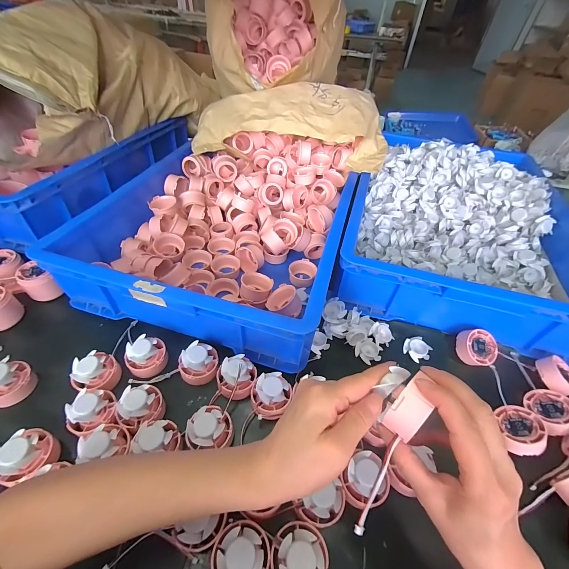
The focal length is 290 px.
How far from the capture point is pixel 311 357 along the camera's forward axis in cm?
44.3

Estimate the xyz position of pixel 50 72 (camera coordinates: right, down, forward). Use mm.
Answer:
(-398, -361, 491)

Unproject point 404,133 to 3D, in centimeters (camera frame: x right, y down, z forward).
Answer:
(45.7, -57.7, 110.0)

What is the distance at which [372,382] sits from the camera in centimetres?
23.6

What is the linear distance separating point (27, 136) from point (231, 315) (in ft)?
2.207

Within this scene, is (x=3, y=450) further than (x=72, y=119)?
No

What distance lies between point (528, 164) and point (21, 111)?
3.969ft

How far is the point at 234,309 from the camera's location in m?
0.368

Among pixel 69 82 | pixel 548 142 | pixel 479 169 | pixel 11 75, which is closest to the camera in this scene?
pixel 11 75

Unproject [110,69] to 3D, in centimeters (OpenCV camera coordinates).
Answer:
(-37.0, -45.8, 61.4)

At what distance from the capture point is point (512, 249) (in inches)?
22.46

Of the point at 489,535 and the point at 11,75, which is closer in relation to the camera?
the point at 489,535

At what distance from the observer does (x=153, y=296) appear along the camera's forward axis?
14.48 inches

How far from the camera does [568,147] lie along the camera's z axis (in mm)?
896

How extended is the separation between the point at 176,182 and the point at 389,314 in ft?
1.608

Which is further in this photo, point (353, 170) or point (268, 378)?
point (353, 170)

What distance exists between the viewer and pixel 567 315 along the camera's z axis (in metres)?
0.387

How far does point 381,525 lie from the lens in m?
0.308

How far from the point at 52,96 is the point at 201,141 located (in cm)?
25.9

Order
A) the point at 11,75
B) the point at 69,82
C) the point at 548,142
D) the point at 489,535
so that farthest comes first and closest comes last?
1. the point at 548,142
2. the point at 69,82
3. the point at 11,75
4. the point at 489,535

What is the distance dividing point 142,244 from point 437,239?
586 mm

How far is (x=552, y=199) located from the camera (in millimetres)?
591

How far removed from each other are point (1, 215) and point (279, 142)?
1.793ft
